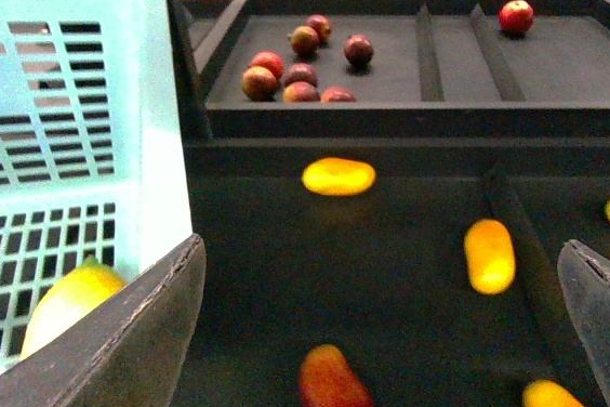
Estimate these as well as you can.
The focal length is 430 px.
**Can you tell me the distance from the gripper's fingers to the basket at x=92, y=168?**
346 millimeters from the fingertips.

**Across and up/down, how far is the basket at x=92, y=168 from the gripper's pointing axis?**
You'd move 225 millimeters left and 121 millimeters down.

